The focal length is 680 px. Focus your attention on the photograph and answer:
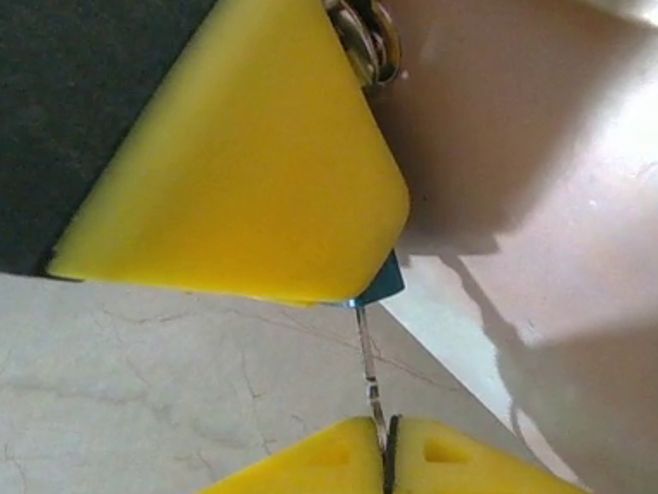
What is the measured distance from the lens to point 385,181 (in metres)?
0.084

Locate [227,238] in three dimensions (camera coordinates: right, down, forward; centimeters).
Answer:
(-1.0, -0.1, 6.7)

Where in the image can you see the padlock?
[385,281]

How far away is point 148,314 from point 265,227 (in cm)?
17.8

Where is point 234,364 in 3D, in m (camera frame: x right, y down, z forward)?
(-0.028, 0.036, 0.213)

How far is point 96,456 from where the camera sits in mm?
216

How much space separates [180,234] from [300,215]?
0.015 m

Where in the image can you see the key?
[371, 373]

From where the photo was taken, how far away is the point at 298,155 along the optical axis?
7.0 centimetres

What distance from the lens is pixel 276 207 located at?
2.76 inches

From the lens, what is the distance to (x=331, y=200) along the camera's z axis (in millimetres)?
77

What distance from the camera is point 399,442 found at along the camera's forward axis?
0.083 meters

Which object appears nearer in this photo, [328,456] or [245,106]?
[245,106]

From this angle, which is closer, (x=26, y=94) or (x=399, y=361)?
(x=26, y=94)

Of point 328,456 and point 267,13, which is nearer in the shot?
point 267,13

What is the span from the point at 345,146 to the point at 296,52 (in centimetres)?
1.4

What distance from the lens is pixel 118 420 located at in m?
0.219

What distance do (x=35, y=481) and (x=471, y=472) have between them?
0.606ft

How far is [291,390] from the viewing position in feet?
0.657
